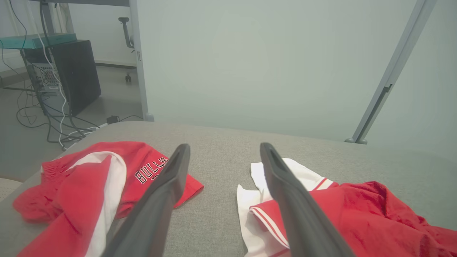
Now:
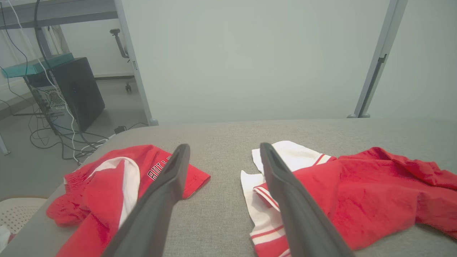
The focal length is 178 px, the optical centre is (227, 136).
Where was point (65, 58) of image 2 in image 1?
[67, 38]
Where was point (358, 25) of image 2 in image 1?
[368, 52]
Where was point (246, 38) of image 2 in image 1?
[257, 47]
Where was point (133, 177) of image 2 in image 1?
[118, 177]
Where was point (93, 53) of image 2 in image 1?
[98, 38]
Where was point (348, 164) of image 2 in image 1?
[350, 194]
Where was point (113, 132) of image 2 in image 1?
[105, 122]
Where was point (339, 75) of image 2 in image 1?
[343, 98]
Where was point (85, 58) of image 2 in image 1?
[88, 41]
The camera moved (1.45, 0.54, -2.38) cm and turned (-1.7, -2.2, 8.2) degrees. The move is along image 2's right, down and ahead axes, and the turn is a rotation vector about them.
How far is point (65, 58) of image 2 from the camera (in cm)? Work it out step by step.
Match in image 1: (67, 38)
Lens distortion: too large to triangulate
Estimated depth ≈ 122.3 cm
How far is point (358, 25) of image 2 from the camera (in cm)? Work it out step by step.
Match in image 1: (368, 52)
Lens distortion: too large to triangulate
Estimated depth ≈ 64.0 cm
